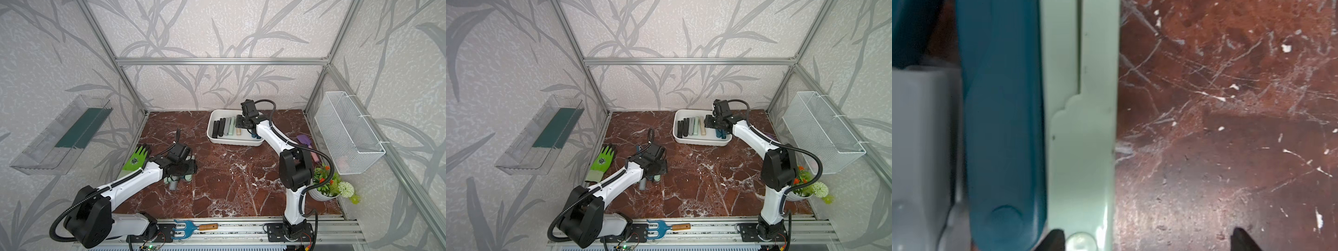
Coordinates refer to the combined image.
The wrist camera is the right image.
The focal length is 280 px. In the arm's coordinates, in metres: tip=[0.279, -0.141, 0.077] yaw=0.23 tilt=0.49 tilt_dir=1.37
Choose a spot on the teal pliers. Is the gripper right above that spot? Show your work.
Teal pliers: pixel (998, 83)
Going straight down, the gripper lands at: (1121, 178)
Offset right in the image ≈ -0.058 m
Offset up in the image ≈ 0.053 m
Image right, in the arm's axes = (cos(yaw), sin(yaw)) = (cos(0.23), sin(0.23)) = (0.974, 0.228)
Image up, in the arm's axes = (-sin(yaw), cos(yaw)) = (-0.228, 0.974)
Move = offset right × image right + offset up × image up = -0.058 × (0.974, 0.228) + 0.053 × (-0.228, 0.974) = (-0.069, 0.038) m
Target = tip + move = (0.279, -0.141) + (-0.069, 0.038) = (0.210, -0.103) m
Length of the move = √((-0.069)² + 0.038²) = 0.079 m
Lined up (within 0.02 m)? 0.079 ≥ 0.02, so no
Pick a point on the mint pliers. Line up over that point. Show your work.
Mint pliers: pixel (1080, 107)
Going straight down, the gripper lands at: (1121, 178)
Offset right in the image ≈ -0.023 m
Offset up in the image ≈ 0.041 m
Image right, in the arm's axes = (cos(yaw), sin(yaw)) = (cos(0.23), sin(0.23)) = (0.974, 0.228)
Image up, in the arm's axes = (-sin(yaw), cos(yaw)) = (-0.228, 0.974)
Move = offset right × image right + offset up × image up = -0.023 × (0.974, 0.228) + 0.041 × (-0.228, 0.974) = (-0.032, 0.035) m
Target = tip + move = (0.279, -0.141) + (-0.032, 0.035) = (0.247, -0.106) m
Length of the move = √((-0.032)² + 0.035²) = 0.047 m
Lined up before the move (within 0.02 m)? 0.047 ≥ 0.02, so no
